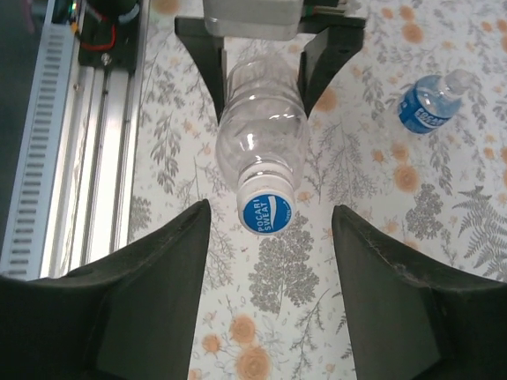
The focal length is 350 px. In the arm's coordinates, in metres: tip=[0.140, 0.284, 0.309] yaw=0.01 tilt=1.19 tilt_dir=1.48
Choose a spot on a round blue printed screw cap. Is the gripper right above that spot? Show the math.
Round blue printed screw cap: pixel (266, 214)
Where the gripper would land: (258, 221)
Error right in the image ≈ 0.004 m
Error up in the image ≈ 0.004 m
Image right, in the arm's axes = (cos(yaw), sin(yaw)) = (cos(0.01), sin(0.01)) = (1.000, 0.010)
Image up, in the arm's axes = (-sin(yaw), cos(yaw)) = (-0.010, 1.000)
Move = error right × image right + error up × image up = 0.004 × (1.000, 0.010) + 0.004 × (-0.010, 1.000) = (0.004, 0.004) m
Goal = tip + move = (0.140, 0.284) + (0.004, 0.004) = (0.144, 0.288) m
Distance to move = √(0.004² + 0.004²) = 0.006 m
Lined up (within 0.02 m)? 0.006 < 0.02, so yes
